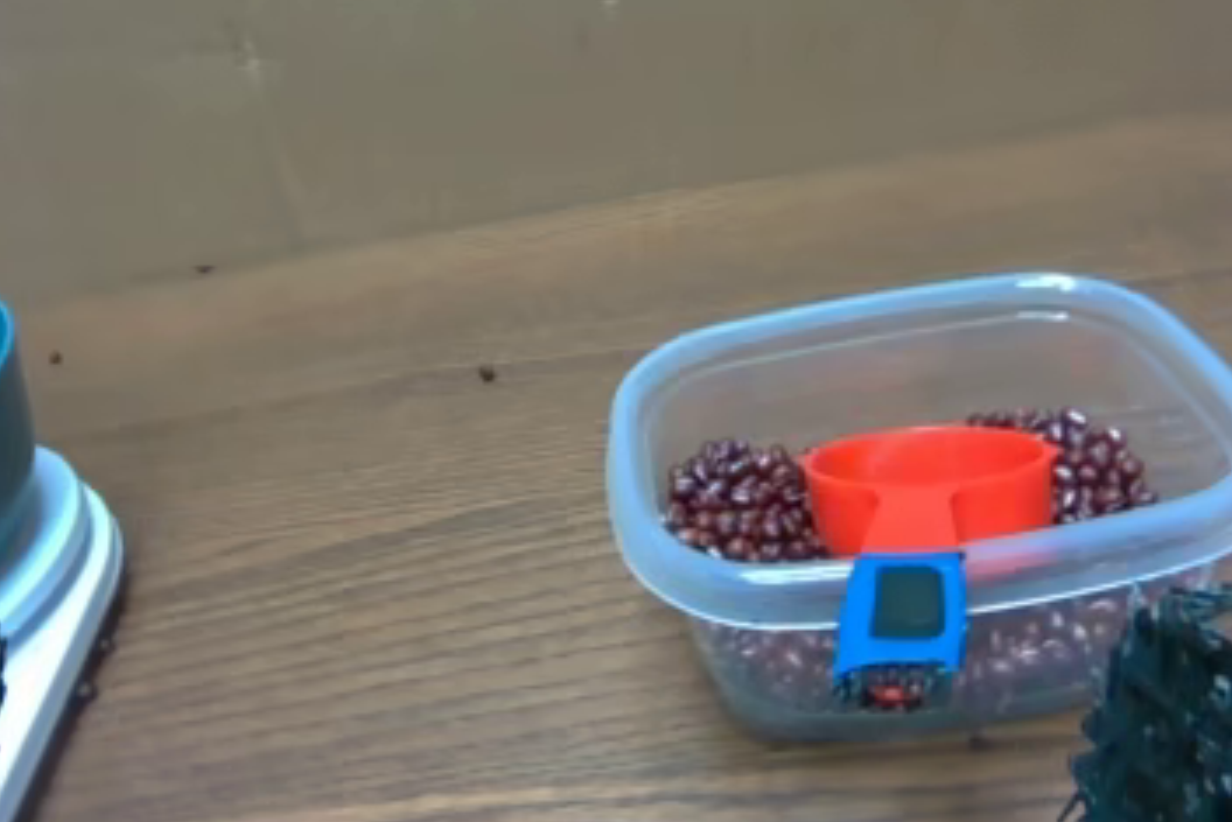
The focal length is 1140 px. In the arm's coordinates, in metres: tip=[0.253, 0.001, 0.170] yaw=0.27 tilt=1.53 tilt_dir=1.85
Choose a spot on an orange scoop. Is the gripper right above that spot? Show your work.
Orange scoop: pixel (922, 491)
Going straight down, the gripper lands: below the picture
Error right in the picture ≈ 0.068 m
Error up in the picture ≈ 0.151 m
Picture right, in the arm's axes = (cos(yaw), sin(yaw)) = (cos(0.27), sin(0.27)) = (0.964, 0.267)
Picture up, in the arm's axes = (-sin(yaw), cos(yaw)) = (-0.267, 0.964)
Move = error right × picture right + error up × picture up = 0.068 × (0.964, 0.267) + 0.151 × (-0.267, 0.964) = (0.025, 0.164) m
Target = tip + move = (0.253, 0.001) + (0.025, 0.164) = (0.278, 0.165) m
Length of the move = √(0.025² + 0.164²) = 0.166 m
Lined up (within 0.02 m)? 0.166 ≥ 0.02, so no
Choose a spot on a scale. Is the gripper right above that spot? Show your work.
Scale: pixel (50, 589)
Going straight down, the gripper lands: below the picture
Error right in the picture ≈ -0.195 m
Error up in the picture ≈ 0.206 m
Picture right, in the arm's axes = (cos(yaw), sin(yaw)) = (cos(0.27), sin(0.27)) = (0.964, 0.267)
Picture up, in the arm's axes = (-sin(yaw), cos(yaw)) = (-0.267, 0.964)
Move = error right × picture right + error up × picture up = -0.195 × (0.964, 0.267) + 0.206 × (-0.267, 0.964) = (-0.243, 0.147) m
Target = tip + move = (0.253, 0.001) + (-0.243, 0.147) = (0.010, 0.148) m
Length of the move = √((-0.243)² + 0.147²) = 0.284 m
Lined up (within 0.02 m)? 0.284 ≥ 0.02, so no
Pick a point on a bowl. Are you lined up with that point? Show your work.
Bowl: pixel (929, 355)
Going straight down, the gripper lands: below the picture
Error right in the picture ≈ 0.091 m
Error up in the picture ≈ 0.228 m
Picture right, in the arm's axes = (cos(yaw), sin(yaw)) = (cos(0.27), sin(0.27)) = (0.964, 0.267)
Picture up, in the arm's axes = (-sin(yaw), cos(yaw)) = (-0.267, 0.964)
Move = error right × picture right + error up × picture up = 0.091 × (0.964, 0.267) + 0.228 × (-0.267, 0.964) = (0.027, 0.244) m
Target = tip + move = (0.253, 0.001) + (0.027, 0.244) = (0.280, 0.245) m
Length of the move = √(0.027² + 0.244²) = 0.245 m
Lined up (within 0.02 m)? 0.245 ≥ 0.02, so no
